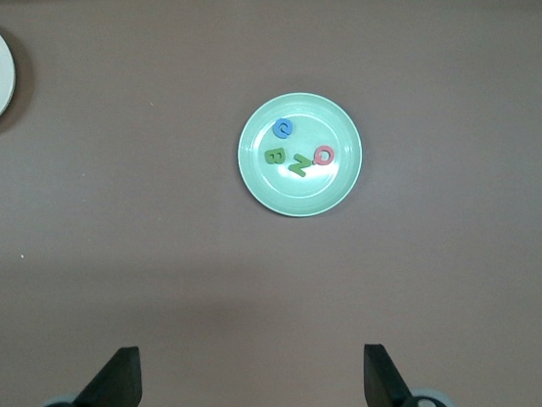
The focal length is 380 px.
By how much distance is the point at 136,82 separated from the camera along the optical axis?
2.092ft

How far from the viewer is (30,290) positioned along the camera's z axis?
63.2 centimetres

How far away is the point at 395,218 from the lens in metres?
0.624

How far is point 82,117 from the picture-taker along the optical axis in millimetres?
638

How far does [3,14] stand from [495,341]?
99.0 cm

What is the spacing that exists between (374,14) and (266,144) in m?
0.283

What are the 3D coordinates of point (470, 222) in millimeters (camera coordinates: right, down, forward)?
(332, 32, 621)

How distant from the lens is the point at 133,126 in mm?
636

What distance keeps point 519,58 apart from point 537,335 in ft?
1.524

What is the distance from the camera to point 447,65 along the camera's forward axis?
62.9 cm

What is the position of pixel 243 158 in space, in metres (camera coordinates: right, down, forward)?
(-0.045, -0.073, 0.612)

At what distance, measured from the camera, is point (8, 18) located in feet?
2.116

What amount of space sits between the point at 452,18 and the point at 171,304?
670mm

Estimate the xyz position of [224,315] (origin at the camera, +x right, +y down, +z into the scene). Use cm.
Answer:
(-7.7, 18.6, 62.5)

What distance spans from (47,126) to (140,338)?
386mm

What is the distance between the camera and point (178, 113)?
63.5cm

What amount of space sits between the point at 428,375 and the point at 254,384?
29.0cm

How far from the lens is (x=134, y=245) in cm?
63.1
